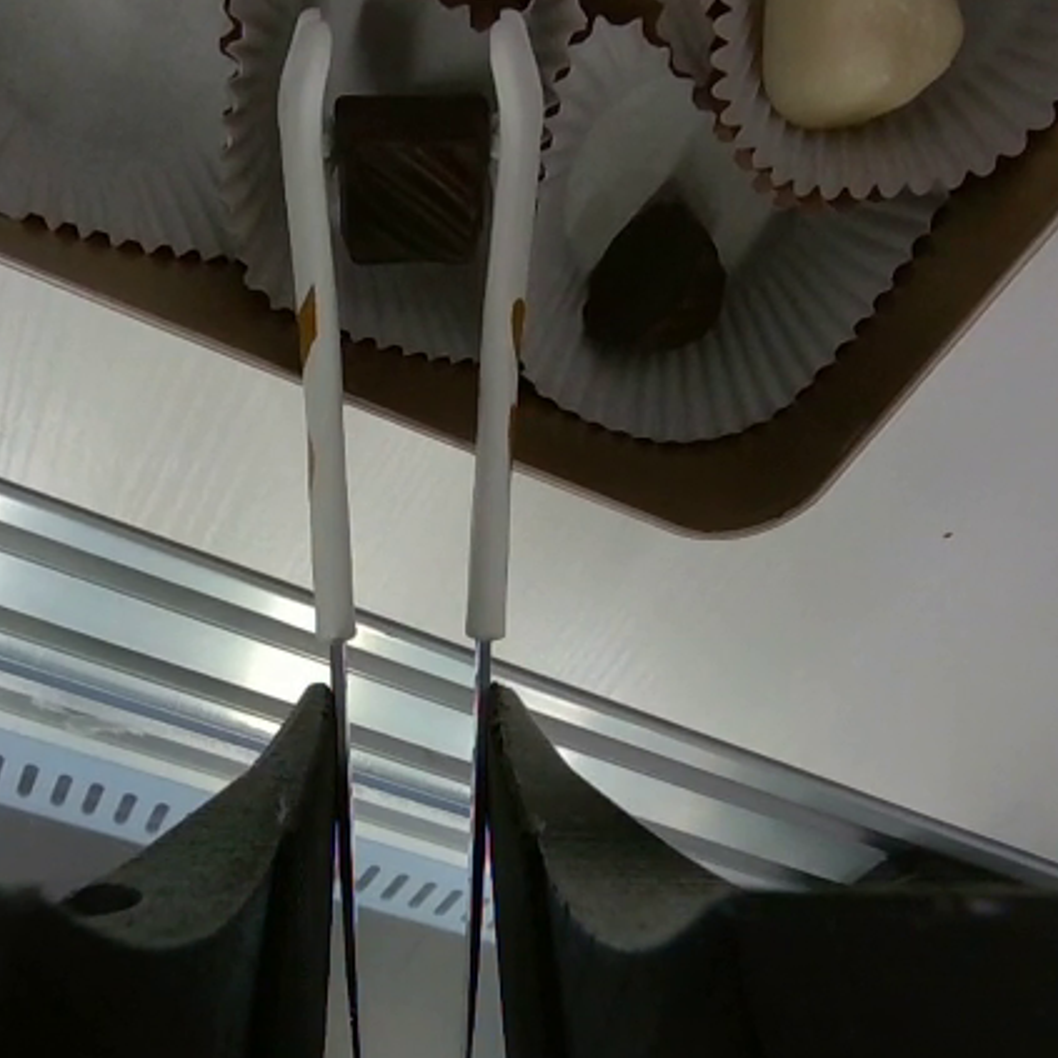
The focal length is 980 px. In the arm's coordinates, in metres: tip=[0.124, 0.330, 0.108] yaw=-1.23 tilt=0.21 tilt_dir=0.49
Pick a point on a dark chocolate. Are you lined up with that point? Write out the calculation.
Dark chocolate: at (411, 151)
Going straight down, the gripper lands at: (427, 385)
Error right in the image ≈ -0.002 m
Error up in the image ≈ 0.064 m
Image right, in the arm's axes = (cos(yaw), sin(yaw)) = (cos(-1.23), sin(-1.23)) = (0.334, -0.942)
Image up, in the arm's axes = (-sin(yaw), cos(yaw)) = (0.942, 0.334)
Move = error right × image right + error up × image up = -0.002 × (0.334, -0.942) + 0.064 × (0.942, 0.334) = (0.060, 0.023) m
New position = tip + move = (0.124, 0.330) + (0.060, 0.023) = (0.184, 0.353) m
Length of the move = √(0.060² + 0.023²) = 0.064 m
Lined up (within 0.02 m)? 0.064 ≥ 0.02, so no
